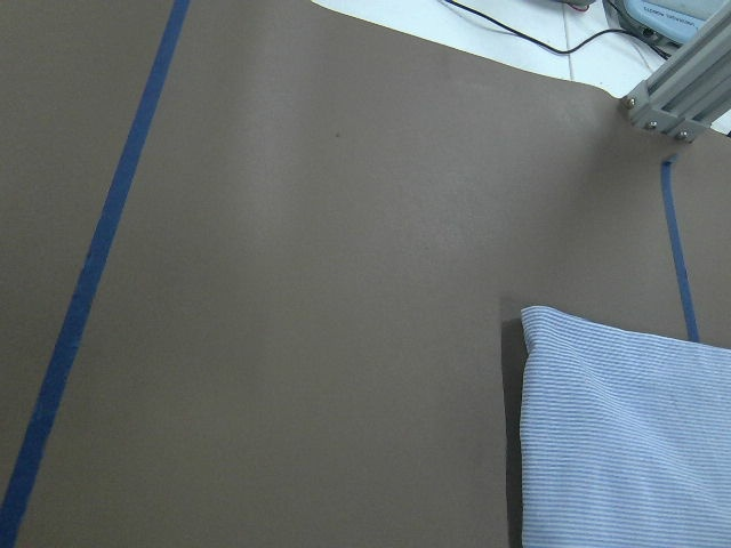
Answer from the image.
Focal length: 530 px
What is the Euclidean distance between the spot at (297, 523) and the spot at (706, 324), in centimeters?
Roughly 32.3 cm in a straight line.
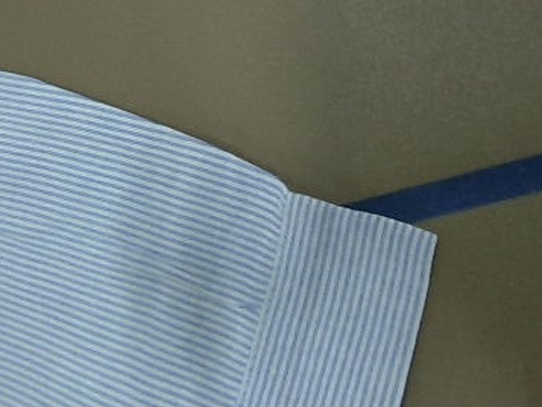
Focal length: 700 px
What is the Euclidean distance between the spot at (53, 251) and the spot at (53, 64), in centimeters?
Roughly 6.5 cm in a straight line.
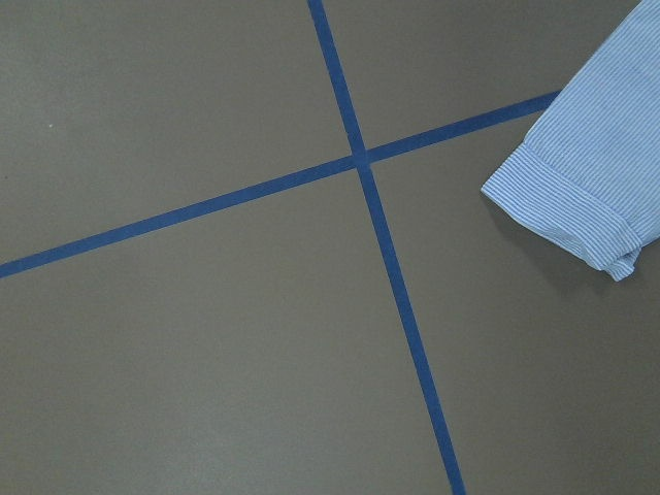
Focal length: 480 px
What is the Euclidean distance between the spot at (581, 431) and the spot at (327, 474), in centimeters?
Roughly 19.1 cm in a straight line.
